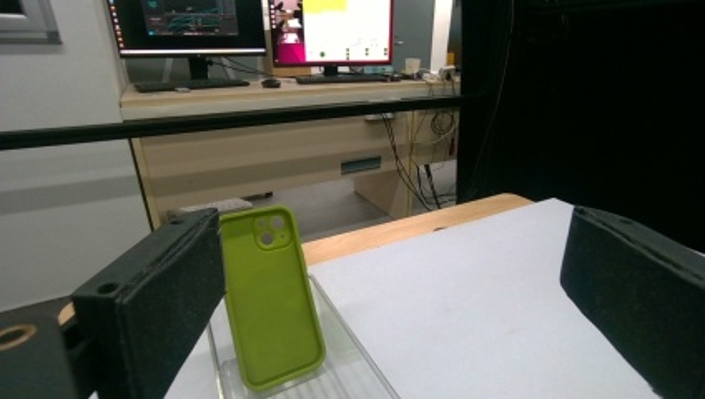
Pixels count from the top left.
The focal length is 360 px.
Depth reading at the spot at 64,160? No need to be exact.
Answer:
4 feet
What's the distance to the case seen at 270,298 from the camera position? No need to be exact.
Answer:
1 foot
Estimate the distance between the camera and the spot at 504,137. No need to be exact.
Answer:
5 feet
Measure the spot at 50,60 to the case seen at 270,298, straight line. No need to be exact.
Answer:
4 feet
